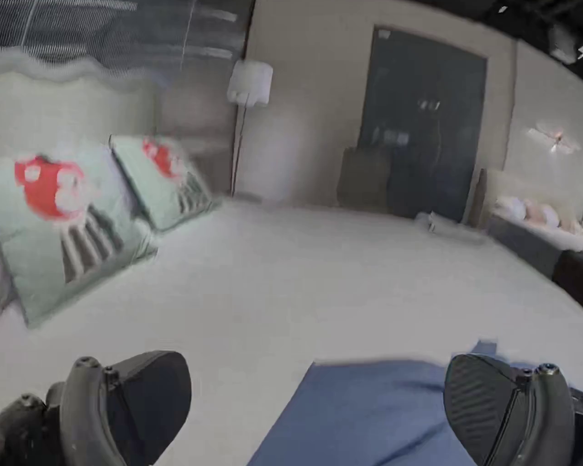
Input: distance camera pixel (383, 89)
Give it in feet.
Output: 7.9 feet.
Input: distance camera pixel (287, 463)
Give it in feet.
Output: 0.7 feet.
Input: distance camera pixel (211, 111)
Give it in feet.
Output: 7.0 feet.
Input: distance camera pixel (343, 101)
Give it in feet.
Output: 8.3 feet.
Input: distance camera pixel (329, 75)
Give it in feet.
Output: 8.0 feet.
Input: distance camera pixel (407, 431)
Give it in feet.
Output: 0.8 feet.
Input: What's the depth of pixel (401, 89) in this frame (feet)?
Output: 7.8 feet.
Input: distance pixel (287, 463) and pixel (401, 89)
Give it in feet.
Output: 10.1 feet.
